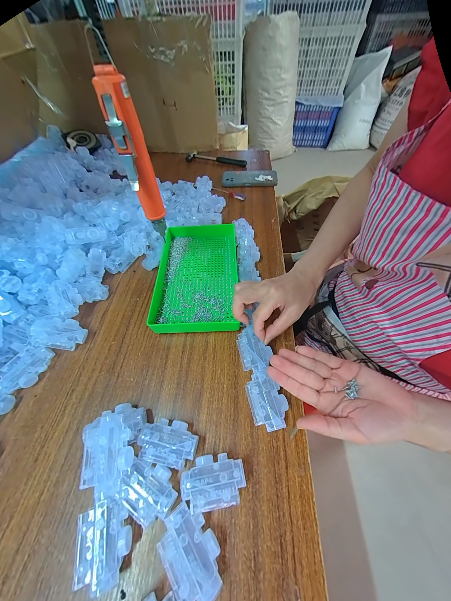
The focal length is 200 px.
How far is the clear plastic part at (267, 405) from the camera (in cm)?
27.4
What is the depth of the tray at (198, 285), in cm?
40.3
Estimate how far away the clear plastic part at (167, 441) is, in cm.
25.2
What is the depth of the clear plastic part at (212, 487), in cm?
23.0
